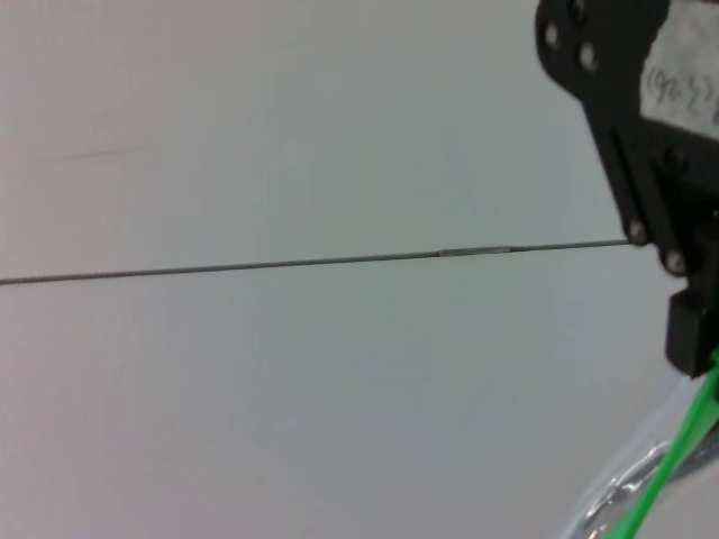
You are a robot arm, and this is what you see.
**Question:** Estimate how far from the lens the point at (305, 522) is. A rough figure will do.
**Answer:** approx. 0.41 meters

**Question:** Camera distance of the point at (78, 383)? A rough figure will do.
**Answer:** approx. 0.44 meters

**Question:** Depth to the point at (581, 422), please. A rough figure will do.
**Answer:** approx. 0.42 meters

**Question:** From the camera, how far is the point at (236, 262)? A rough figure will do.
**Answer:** approx. 0.45 meters

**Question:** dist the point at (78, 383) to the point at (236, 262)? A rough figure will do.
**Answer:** approx. 0.13 meters

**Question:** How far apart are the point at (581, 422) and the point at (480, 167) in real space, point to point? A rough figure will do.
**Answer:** approx. 0.17 meters

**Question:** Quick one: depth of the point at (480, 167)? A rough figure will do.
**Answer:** approx. 0.45 meters

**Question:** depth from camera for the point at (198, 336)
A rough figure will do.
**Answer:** approx. 0.44 meters

